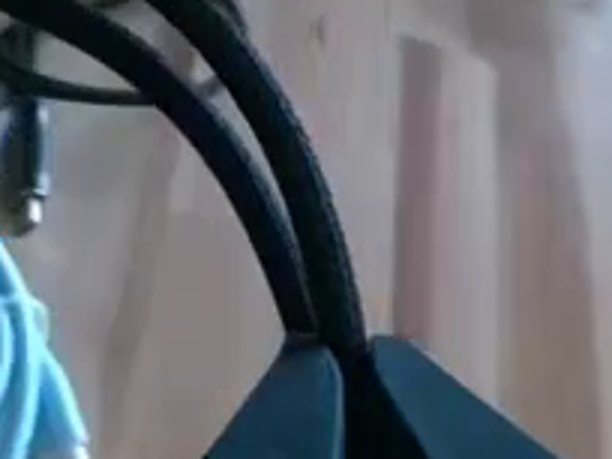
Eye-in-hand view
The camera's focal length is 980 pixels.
How far back from the lens is the surface at column 121, row 136?
(A) 727 millimeters (B) 359 millimeters
B
i need the depth for the surface at column 460, row 28
(A) 444 millimeters (B) 997 millimeters (C) 665 millimeters (D) 296 millimeters
A
Which one is more in the foreground, the surface at column 130, row 403 or the surface at column 478, row 46?
(A) the surface at column 130, row 403 (B) the surface at column 478, row 46
A
Is the surface at column 400, row 334 less than 900 millimeters out from the lens?
(A) Yes (B) No
A
